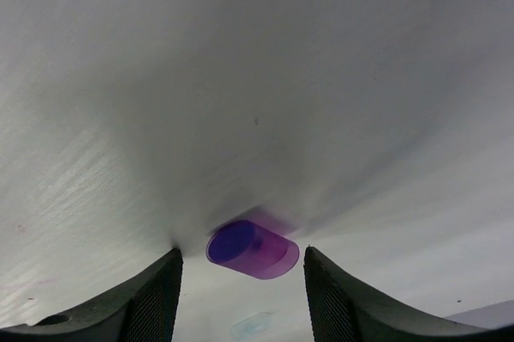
### In which direction and by how much should the end effector translate sideways to align with the tiny purple pen cap? Measure in millimetres. Tell me briefly.
About 1 millimeter to the right.

### From where this photo was taken, how far away is the tiny purple pen cap? Measure in millimetres. Tell me briefly.
Depth: 129 millimeters.

